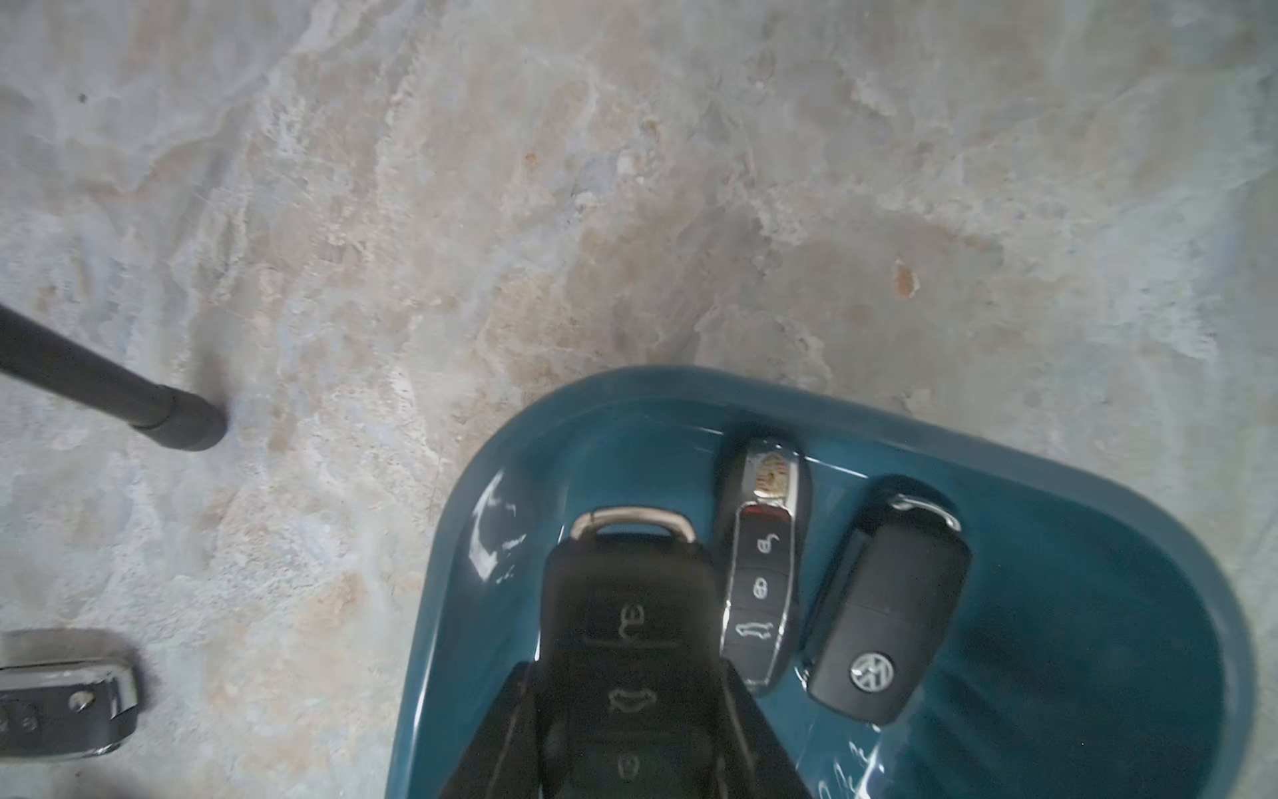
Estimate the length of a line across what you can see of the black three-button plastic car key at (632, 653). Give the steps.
Real size ≈ 3.1 cm
Edges: (540, 653), (717, 653)
Size in pixels = 717 - 540 = 177 px
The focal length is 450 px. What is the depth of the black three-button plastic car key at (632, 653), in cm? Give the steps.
Distance from the camera = focal length · real size / size in pixels = 450 · 3.1 / 177 = 7.9 cm
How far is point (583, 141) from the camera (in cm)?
14.6
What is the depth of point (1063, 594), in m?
0.116
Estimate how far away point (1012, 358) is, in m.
0.142
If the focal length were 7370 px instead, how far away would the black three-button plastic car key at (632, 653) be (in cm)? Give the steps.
Distance from the camera = focal length · real size / size in pixels = 7370 · 3.1 / 177 = 129.1 cm
